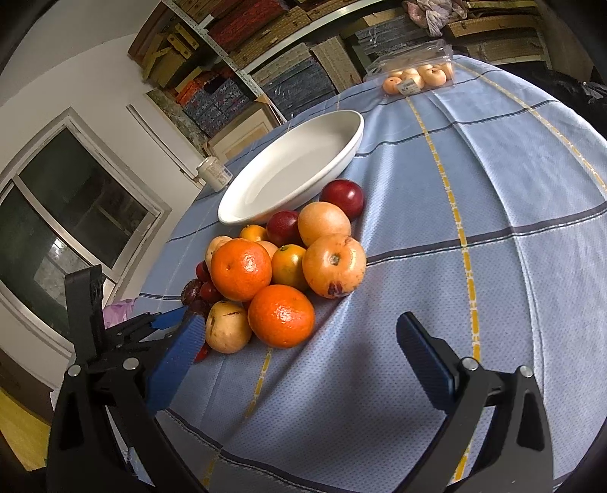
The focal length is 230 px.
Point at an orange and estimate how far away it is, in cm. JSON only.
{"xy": [281, 314], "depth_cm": 14.4}
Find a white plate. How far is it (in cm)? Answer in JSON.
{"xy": [294, 168], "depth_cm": 36.4}
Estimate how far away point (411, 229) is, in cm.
16.5
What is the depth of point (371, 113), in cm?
33.9
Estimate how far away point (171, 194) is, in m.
1.40
